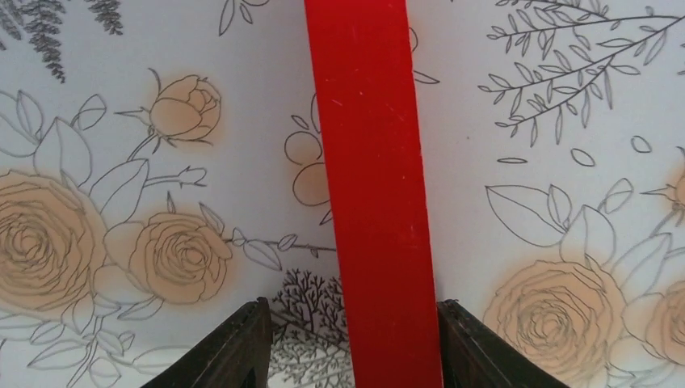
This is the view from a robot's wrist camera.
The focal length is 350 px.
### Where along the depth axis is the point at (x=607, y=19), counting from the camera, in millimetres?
87 millimetres

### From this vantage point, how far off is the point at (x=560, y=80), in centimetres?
8.9 centimetres

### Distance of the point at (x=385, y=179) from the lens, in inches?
2.9 inches

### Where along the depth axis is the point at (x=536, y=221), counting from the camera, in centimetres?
9.4 centimetres

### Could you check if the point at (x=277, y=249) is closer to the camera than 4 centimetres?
No

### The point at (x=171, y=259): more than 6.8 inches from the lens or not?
No

